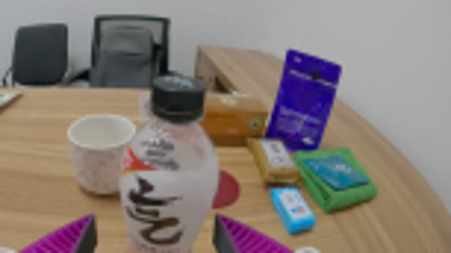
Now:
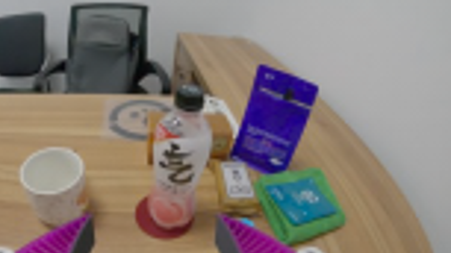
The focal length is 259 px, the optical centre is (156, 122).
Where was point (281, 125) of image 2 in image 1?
[311, 104]
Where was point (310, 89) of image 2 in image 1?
[335, 69]
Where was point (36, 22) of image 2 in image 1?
[60, 32]
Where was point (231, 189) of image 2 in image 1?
[272, 160]
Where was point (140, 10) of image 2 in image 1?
[161, 22]
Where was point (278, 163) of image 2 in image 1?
[310, 142]
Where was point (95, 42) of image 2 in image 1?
[119, 51]
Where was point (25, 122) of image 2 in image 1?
[58, 109]
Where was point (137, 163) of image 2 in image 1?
hidden
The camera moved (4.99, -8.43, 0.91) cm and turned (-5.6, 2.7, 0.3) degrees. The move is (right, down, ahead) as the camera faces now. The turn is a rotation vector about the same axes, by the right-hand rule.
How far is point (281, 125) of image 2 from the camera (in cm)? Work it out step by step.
In image 1: (311, 104)
Lens distortion: too large to triangulate
Estimated depth ≈ 43.3 cm
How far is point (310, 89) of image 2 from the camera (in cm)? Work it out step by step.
In image 1: (335, 69)
Lens distortion: too large to triangulate
Estimated depth ≈ 38.2 cm
